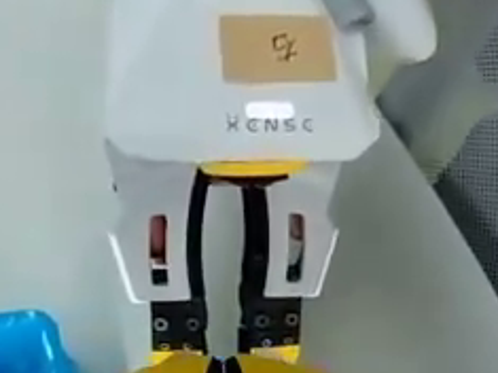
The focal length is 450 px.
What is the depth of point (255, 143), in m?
0.097
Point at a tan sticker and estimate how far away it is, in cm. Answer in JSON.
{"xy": [276, 49], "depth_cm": 9.6}
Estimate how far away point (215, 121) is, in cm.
9.7
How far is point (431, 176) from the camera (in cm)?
32.2
